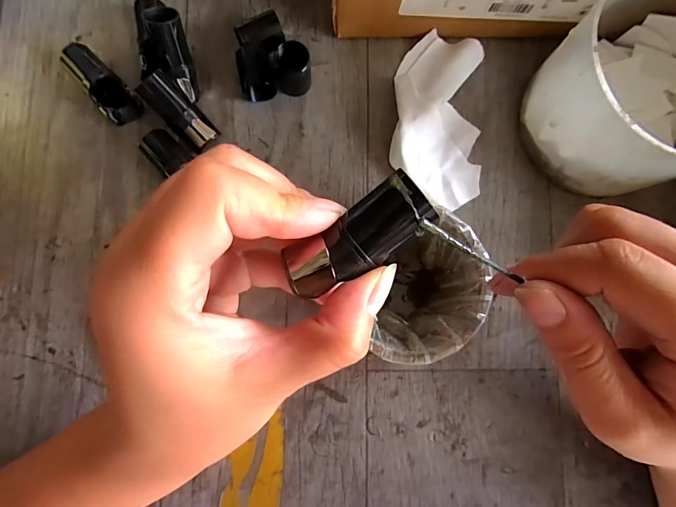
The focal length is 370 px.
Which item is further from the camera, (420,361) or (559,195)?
(559,195)

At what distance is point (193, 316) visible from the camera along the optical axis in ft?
0.344

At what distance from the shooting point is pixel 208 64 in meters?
0.258

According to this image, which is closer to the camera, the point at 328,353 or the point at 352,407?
the point at 328,353

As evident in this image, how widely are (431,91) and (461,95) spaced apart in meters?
0.027

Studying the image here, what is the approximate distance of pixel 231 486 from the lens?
0.231 m

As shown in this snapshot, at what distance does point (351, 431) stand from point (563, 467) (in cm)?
14.0

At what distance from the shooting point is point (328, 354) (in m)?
0.116

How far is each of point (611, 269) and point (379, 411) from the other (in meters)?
0.168

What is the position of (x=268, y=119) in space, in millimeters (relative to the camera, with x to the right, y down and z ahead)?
(-48, -92, 256)

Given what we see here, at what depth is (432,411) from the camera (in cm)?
24.1

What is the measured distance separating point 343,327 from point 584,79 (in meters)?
0.190

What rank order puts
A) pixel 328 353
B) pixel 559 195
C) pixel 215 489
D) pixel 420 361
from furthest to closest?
pixel 559 195 > pixel 215 489 > pixel 420 361 > pixel 328 353

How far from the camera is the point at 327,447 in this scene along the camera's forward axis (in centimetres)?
23.7

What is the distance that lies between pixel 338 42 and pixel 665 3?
202 millimetres

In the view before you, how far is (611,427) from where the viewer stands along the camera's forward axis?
12.9 cm

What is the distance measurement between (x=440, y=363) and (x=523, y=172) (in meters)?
0.145

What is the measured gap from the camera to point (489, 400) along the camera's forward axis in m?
0.243

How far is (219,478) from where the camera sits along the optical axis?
0.232 meters

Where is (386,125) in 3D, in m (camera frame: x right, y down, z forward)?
(0.033, -0.089, 0.258)

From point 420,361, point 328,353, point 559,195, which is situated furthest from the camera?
point 559,195

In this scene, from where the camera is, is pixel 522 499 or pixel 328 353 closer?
pixel 328 353

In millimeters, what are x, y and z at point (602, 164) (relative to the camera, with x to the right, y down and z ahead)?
(156, -52, 218)
